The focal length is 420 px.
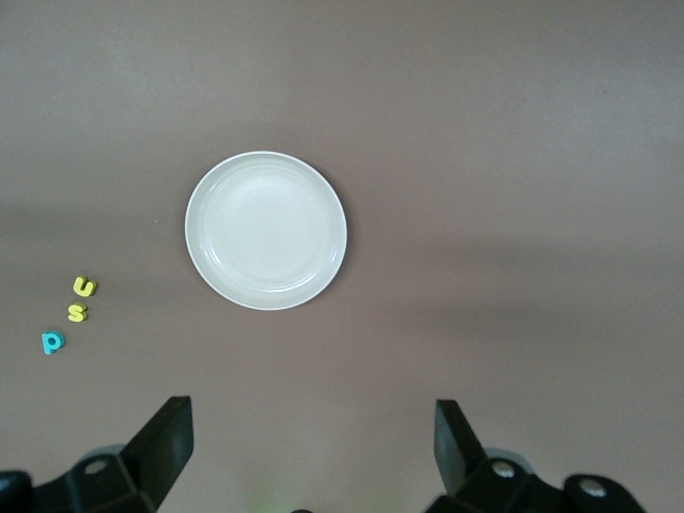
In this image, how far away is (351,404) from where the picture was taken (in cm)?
59.8

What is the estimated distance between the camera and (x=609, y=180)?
0.514 m

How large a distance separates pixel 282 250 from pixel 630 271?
45.9cm

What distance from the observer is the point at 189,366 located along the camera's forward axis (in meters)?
0.583

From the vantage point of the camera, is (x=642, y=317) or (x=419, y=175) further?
(x=642, y=317)

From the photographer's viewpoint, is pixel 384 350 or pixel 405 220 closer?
pixel 405 220

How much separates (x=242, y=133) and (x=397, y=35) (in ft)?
0.702

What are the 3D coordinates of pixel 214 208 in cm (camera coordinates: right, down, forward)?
(-16.3, -6.2, 51.7)

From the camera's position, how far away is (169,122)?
498 mm

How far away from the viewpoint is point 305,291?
1.766ft

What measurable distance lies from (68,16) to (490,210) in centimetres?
54.7

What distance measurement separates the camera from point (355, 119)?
497mm

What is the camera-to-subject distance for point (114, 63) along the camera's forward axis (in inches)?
18.95

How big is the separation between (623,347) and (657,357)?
5.2 centimetres

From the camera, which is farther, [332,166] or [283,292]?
[283,292]

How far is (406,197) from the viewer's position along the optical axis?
52.0 centimetres

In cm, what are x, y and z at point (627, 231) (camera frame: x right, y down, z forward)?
(36.6, -3.5, 53.0)
